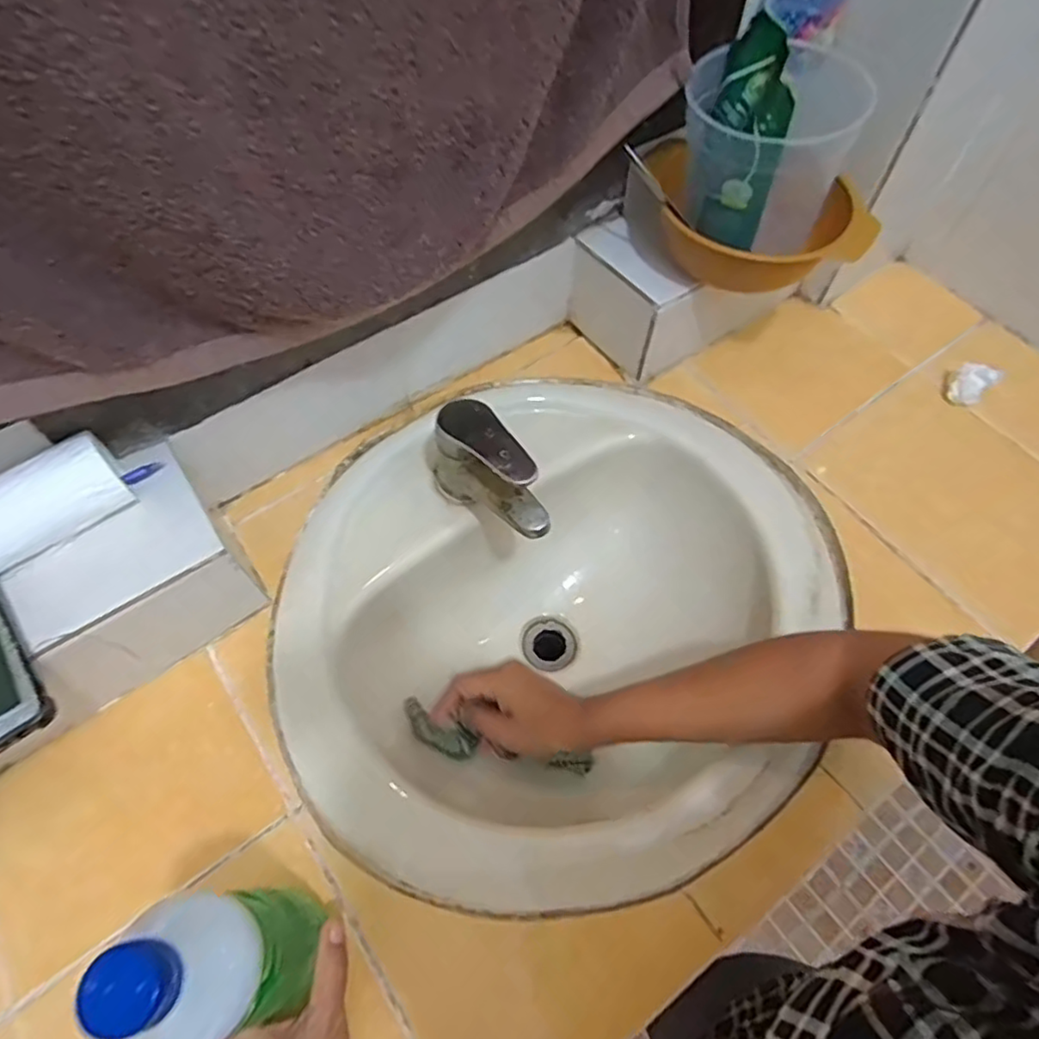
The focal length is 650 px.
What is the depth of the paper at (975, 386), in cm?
66.8
